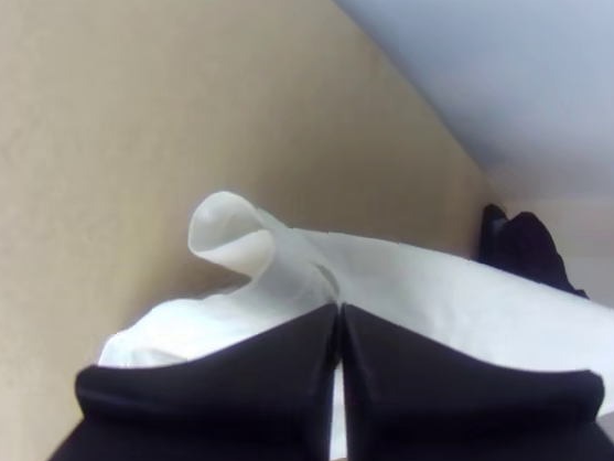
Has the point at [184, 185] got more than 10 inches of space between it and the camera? No.
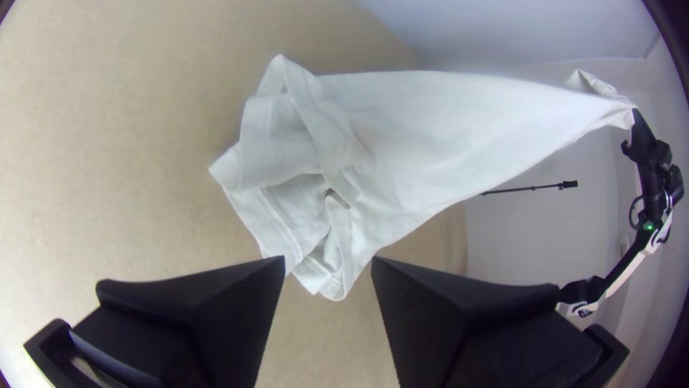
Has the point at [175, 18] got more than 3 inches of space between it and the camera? Yes.
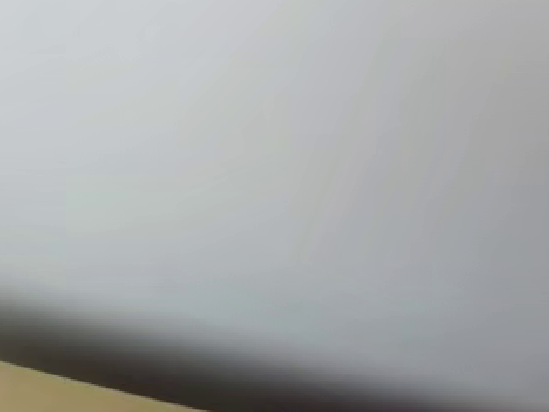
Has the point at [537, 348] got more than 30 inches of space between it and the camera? No.
